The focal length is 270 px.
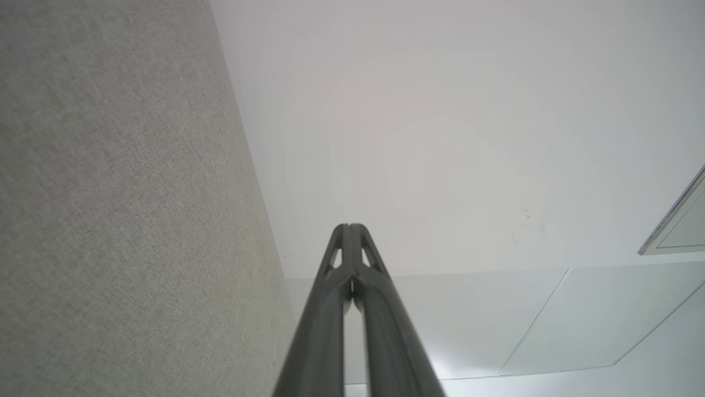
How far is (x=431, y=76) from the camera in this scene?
0.474 m

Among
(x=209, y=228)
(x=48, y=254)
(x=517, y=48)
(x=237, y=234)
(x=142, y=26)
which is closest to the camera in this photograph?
(x=48, y=254)

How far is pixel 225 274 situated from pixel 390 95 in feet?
1.288

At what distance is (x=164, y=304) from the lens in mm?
196

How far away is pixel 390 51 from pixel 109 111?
412 mm

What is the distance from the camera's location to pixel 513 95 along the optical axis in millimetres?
475

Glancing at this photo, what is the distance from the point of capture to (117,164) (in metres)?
0.161

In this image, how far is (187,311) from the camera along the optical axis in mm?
222

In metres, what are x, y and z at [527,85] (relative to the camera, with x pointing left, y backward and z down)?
(-0.311, -0.464, -0.180)

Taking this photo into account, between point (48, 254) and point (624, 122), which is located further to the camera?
point (624, 122)

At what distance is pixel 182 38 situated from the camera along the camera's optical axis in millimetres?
237

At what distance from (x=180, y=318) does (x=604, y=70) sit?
688 mm

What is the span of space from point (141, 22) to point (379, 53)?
35.5 cm

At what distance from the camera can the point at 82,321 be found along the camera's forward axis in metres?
0.136

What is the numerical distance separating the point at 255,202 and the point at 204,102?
17.7cm

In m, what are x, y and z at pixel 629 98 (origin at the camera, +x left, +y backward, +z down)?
(-0.510, -0.463, -0.161)

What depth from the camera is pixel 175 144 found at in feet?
0.716

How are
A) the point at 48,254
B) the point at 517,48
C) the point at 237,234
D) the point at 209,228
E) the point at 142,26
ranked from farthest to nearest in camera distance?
the point at 517,48, the point at 237,234, the point at 209,228, the point at 142,26, the point at 48,254

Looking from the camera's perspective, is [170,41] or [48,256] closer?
[48,256]

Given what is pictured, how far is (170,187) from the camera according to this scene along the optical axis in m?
0.208

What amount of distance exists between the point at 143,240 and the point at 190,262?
0.057 meters

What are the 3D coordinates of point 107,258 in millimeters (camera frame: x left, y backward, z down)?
(141, -152, 41)

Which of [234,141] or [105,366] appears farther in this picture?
[234,141]
